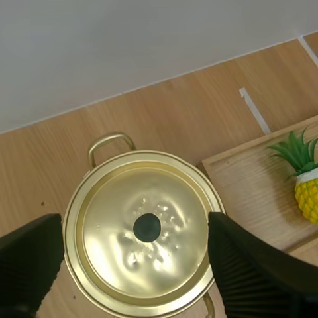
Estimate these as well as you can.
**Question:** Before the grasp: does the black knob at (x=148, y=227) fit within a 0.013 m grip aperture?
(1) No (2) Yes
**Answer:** 1

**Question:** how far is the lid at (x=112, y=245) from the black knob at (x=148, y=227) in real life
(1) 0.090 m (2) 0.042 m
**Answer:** 2

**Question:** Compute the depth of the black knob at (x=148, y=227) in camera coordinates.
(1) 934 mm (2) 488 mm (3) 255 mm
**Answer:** 3

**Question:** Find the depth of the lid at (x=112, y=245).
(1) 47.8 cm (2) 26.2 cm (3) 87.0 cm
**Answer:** 2

